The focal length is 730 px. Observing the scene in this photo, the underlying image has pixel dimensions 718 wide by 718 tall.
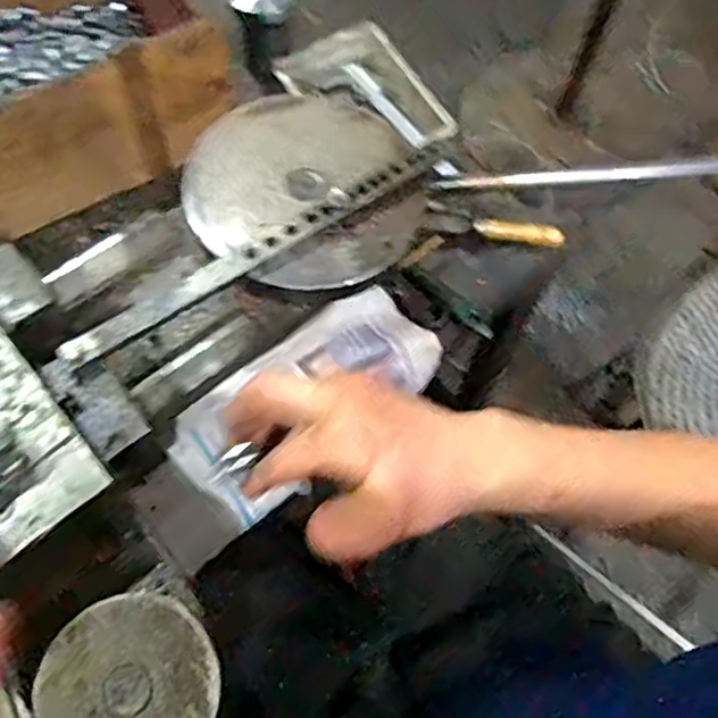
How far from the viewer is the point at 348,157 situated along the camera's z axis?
0.59 meters

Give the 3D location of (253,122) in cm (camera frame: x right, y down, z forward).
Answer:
(-8.8, -19.8, 61.1)

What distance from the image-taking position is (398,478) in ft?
1.10

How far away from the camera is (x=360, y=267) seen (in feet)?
1.89

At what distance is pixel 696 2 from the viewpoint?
1.72 metres

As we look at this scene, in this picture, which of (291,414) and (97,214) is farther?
(97,214)

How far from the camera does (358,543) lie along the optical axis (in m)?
0.34

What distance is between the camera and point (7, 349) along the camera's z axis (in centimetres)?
45.4

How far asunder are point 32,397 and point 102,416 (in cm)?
6.3

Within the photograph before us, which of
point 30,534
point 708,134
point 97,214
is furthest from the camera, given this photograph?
point 708,134

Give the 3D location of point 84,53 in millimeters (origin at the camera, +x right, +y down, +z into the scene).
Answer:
(-285, -317, 758)

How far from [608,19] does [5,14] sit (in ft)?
4.67

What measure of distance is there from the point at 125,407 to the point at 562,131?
5.423 ft

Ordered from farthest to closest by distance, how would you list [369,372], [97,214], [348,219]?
1. [97,214]
2. [369,372]
3. [348,219]

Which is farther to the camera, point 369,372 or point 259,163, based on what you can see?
point 369,372

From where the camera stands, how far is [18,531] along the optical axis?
406 mm

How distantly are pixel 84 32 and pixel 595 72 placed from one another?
4.567ft

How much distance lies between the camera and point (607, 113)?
1856 mm

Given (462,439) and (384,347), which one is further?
(384,347)

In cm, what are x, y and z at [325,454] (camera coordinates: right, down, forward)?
(-1.5, 4.4, 33.3)

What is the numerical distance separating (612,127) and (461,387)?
1.18 meters

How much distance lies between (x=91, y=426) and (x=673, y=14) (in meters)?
1.76

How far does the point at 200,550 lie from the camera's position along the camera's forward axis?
0.58m
